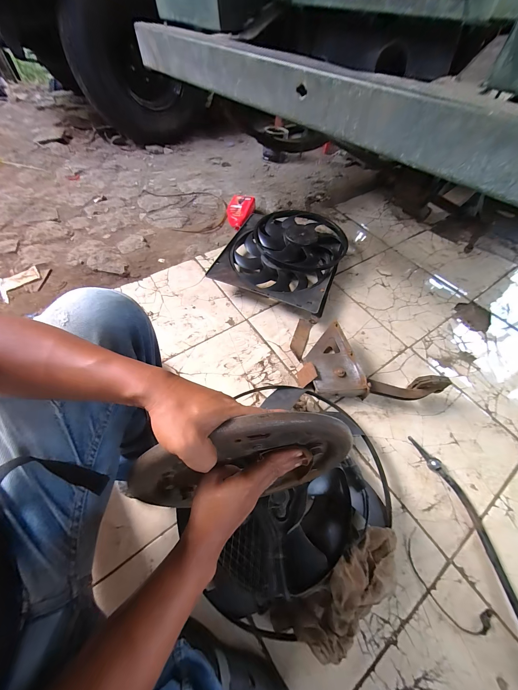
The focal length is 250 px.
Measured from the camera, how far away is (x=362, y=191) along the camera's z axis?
126.1 cm

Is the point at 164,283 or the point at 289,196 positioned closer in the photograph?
the point at 164,283

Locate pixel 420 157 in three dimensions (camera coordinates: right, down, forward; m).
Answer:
(0.291, -0.340, 0.448)

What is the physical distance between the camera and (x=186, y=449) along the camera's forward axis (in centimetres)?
22.1

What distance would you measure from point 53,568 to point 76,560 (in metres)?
0.024

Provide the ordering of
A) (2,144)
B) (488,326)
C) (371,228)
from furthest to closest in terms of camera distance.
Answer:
(2,144), (371,228), (488,326)

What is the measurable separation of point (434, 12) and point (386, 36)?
0.149 metres

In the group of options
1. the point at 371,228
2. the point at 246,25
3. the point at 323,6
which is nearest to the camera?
the point at 323,6

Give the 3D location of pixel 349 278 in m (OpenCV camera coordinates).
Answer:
(0.361, -0.264, 0.990)

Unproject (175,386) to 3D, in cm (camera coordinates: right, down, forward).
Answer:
(-8.5, 4.2, 25.2)

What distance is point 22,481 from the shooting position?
282mm

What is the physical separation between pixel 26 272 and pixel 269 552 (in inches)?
44.54

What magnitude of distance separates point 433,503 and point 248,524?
1.481 ft

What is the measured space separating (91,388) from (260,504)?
0.388m

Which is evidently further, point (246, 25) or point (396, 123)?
point (246, 25)

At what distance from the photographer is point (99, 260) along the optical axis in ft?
3.053

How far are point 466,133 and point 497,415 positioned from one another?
70.3 centimetres

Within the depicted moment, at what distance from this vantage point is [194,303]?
2.949 ft

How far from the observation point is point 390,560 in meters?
0.489

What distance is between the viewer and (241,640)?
0.463 metres

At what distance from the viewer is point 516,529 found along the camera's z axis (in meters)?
0.558

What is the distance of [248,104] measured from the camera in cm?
62.8
